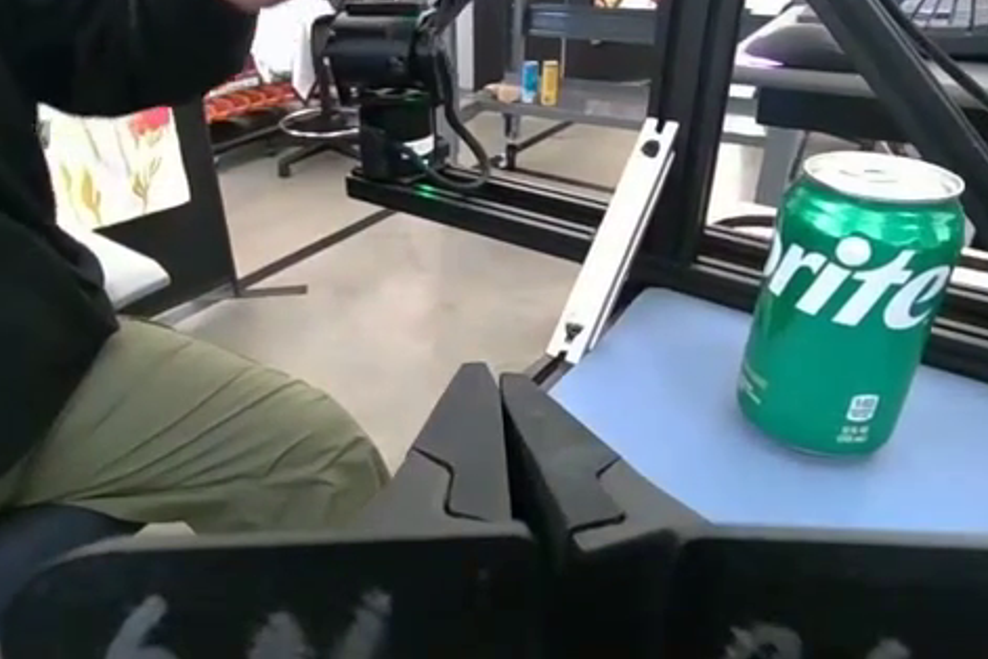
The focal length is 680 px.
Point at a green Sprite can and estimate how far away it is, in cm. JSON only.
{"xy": [869, 242], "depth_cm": 24.9}
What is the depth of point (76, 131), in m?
1.496
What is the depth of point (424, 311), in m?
1.967
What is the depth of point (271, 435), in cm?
76.7
